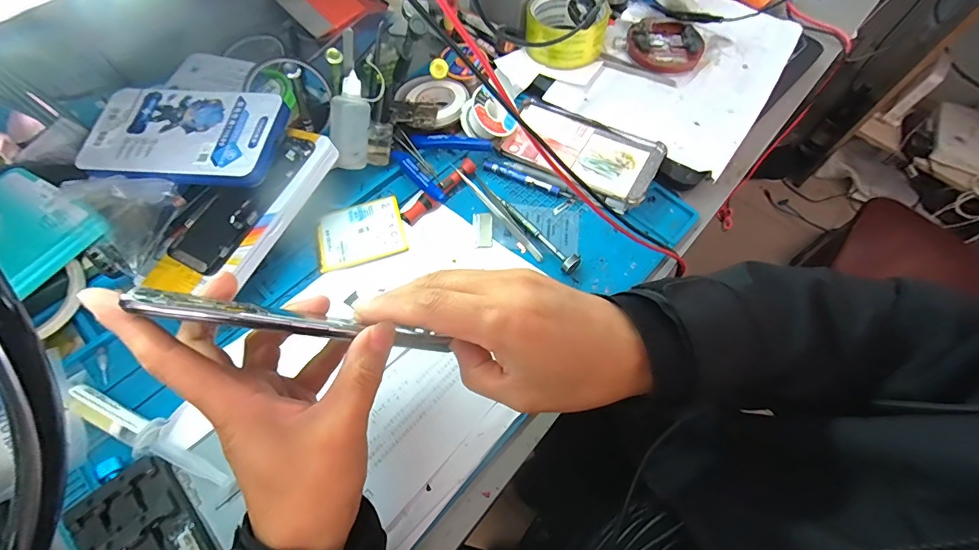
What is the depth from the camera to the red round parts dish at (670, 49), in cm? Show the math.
Opposite edges: (626, 45), (705, 45)
True size across the view ~ 9.3 cm
Size in the image = 705 - 626 = 79 px
Focal length ~ 420 px
Distance = focal length * true size / size in the image = 420 * 9.3 / 79 = 49.4 cm
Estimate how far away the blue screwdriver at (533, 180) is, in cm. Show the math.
Opposite edges: (483, 163), (573, 196)
True size across the view ~ 10.0 cm
Size in the image = sqrt((573 - 483)**2 + (196 - 163)**2) = 96 px
Distance = focal length * true size / size in the image = 420 * 10.0 / 96 = 43.8 cm
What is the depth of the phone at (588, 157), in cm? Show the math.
Opposite edges: (520, 113), (653, 179)
True size across the view ~ 15.5 cm
Size in the image = sqrt((653 - 520)**2 + (179 - 113)**2) = 148 px
Distance = focal length * true size / size in the image = 420 * 15.5 / 148 = 44.0 cm
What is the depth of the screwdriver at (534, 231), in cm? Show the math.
Opposite edges: (491, 190), (573, 272)
True size across the view ~ 11.3 cm
Size in the image = sqrt((573 - 491)**2 + (272 - 190)**2) = 116 px
Distance = focal length * true size / size in the image = 420 * 11.3 / 116 = 40.9 cm
